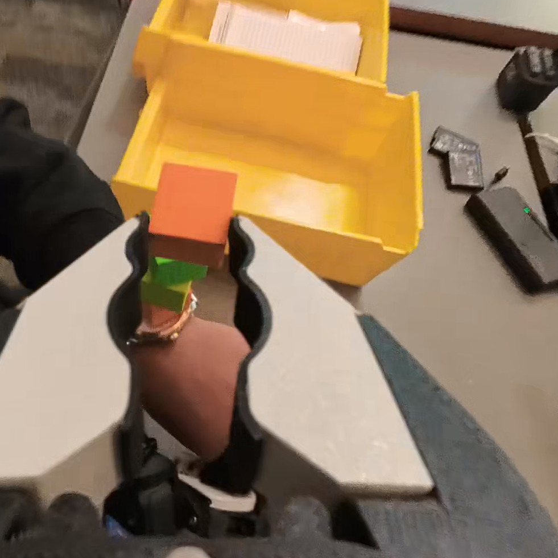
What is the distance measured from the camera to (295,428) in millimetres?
73

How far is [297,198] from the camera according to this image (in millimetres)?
555

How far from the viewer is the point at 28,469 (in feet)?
0.196

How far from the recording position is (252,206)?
0.532 metres

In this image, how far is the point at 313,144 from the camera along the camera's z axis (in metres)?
0.592

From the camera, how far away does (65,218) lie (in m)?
0.311

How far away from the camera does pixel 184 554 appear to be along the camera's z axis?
0.172ft

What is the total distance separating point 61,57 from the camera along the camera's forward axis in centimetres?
150.7

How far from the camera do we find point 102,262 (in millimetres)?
102
